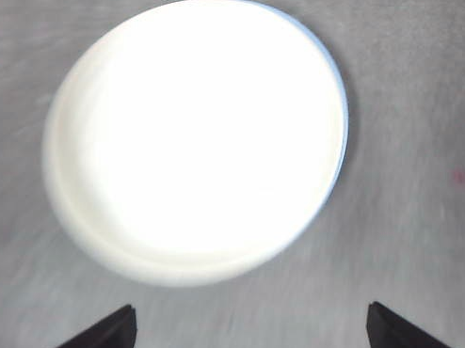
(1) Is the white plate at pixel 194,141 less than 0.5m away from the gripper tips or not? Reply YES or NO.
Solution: YES.
